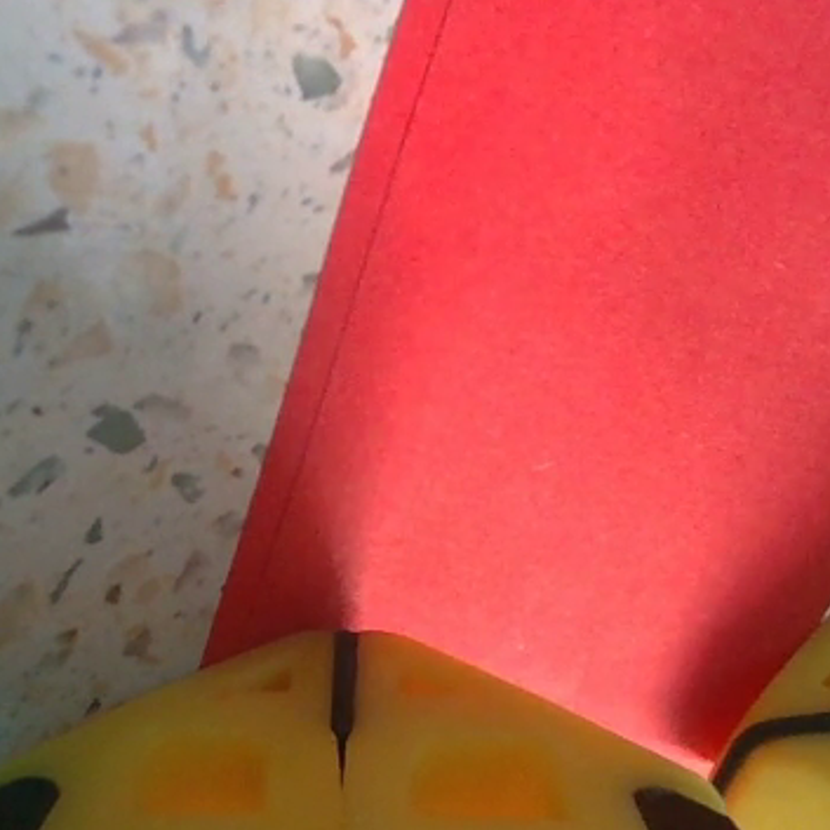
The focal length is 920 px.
Left or right of the claw is the red sheet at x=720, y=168? Answer: right
How far ahead, along the approach direction, is the red sheet from the gripper fingers? I need it in centimetres. Answer: about 1.1cm
